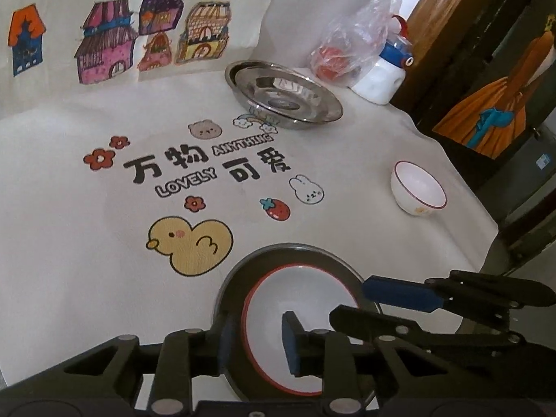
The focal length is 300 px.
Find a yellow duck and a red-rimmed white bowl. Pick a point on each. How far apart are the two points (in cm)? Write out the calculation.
Yellow duck: pixel (196, 249), depth: about 24.4 cm
Red-rimmed white bowl: pixel (421, 189), depth: about 37.9 cm
Offset across the image: about 29.4 cm
Depth offset = 37.9 - 24.4 = 13.5 cm
Total distance = sqrt(offset across the image^2 + depth offset^2) = sqrt(29.4^2 + 13.5^2) = 32.4 cm
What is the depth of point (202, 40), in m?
0.349
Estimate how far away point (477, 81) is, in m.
0.645
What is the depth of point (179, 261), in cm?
23.4
